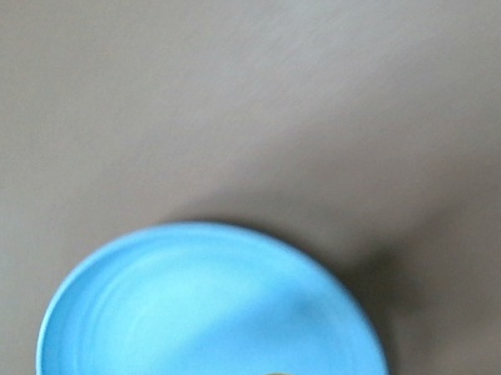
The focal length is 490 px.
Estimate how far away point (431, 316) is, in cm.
26.9
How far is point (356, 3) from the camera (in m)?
0.227
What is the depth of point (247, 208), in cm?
26.1
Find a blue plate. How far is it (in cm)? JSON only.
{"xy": [179, 313], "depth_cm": 27.7}
